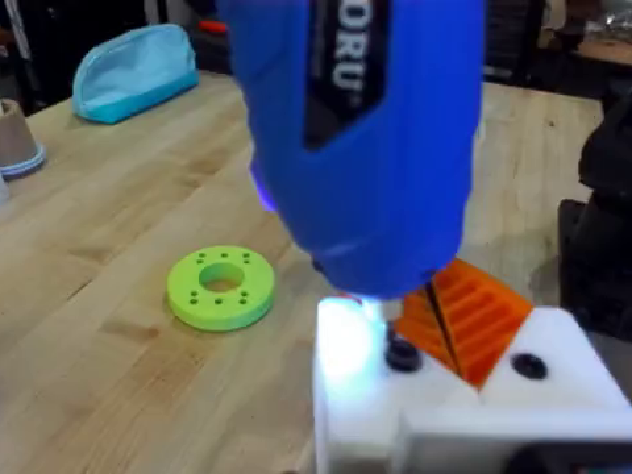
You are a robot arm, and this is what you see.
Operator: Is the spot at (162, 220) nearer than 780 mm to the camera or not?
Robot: Yes.
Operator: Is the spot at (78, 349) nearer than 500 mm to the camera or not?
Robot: Yes.
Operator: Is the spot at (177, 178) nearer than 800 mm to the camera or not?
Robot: Yes.
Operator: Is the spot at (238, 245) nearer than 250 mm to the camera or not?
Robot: No.
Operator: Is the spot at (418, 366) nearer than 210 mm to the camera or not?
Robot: Yes.
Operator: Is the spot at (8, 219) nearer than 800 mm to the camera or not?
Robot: Yes.
